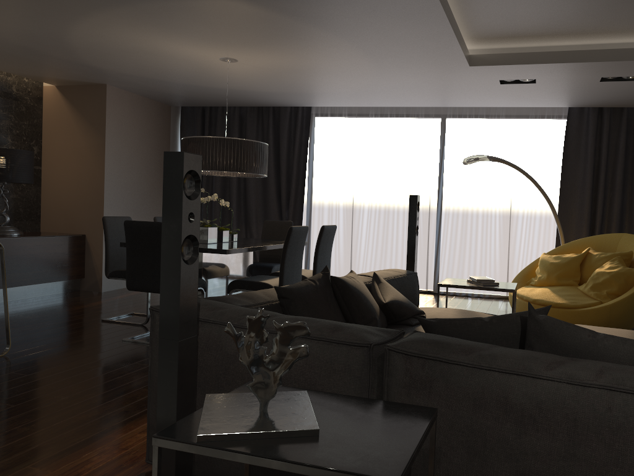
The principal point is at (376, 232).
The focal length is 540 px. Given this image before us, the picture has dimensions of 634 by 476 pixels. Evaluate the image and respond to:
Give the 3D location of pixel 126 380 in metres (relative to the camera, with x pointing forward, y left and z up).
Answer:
(3.38, 1.55, -0.92)

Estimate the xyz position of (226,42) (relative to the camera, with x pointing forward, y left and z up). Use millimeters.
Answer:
(4648, 1278, 1621)

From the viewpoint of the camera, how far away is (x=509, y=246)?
7375mm

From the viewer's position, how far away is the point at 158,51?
16.4ft

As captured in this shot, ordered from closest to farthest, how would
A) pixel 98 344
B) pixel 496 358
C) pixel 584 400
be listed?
pixel 584 400
pixel 496 358
pixel 98 344

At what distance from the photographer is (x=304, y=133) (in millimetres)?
7748

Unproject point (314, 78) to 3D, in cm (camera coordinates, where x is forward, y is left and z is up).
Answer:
(579, 66, 164)

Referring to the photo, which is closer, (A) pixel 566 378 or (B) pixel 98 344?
(A) pixel 566 378

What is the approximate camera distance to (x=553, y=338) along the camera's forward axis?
1.81 m

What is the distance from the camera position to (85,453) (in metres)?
2.38

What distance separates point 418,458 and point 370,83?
482cm

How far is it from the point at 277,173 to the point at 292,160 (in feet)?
0.96

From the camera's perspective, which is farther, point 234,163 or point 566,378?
point 234,163

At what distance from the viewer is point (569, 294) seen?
5.02m

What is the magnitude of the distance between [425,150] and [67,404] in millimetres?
5591

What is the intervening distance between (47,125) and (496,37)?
554 cm

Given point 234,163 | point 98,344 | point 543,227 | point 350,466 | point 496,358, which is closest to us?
point 350,466

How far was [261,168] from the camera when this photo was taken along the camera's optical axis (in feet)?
16.8

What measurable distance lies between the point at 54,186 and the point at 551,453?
7.03 metres

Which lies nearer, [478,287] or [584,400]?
[584,400]

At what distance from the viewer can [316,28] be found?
418 centimetres

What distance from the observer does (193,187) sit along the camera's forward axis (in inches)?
68.4

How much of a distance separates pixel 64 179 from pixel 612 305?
250 inches
